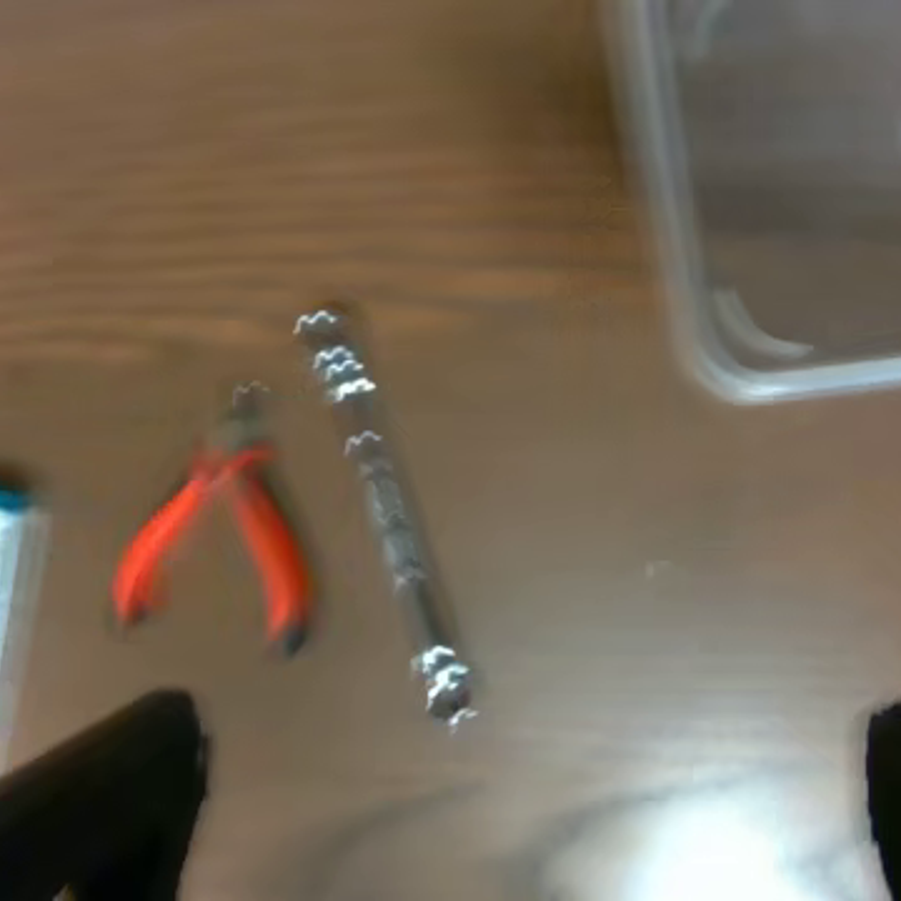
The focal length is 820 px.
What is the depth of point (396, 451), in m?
0.321
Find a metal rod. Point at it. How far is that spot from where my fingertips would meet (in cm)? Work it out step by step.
Where the fingertips would meet: pixel (530, 738), depth: about 9.5 cm
Metal rod: pixel (324, 329), depth: about 32.5 cm
Ahead = object depth - fingertip depth = 32.5 - 9.5 = 23.0 cm
Right of the fingertips: about -8.5 cm
Down from the fingertips: about -8.2 cm
Distance = sqrt(ahead^2 + right^2 + down^2) = sqrt(23.0^2 + (-8.5)^2 + (-8.2)^2) = 25.9 cm
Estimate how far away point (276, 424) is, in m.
0.328
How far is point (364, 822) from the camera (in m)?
0.323
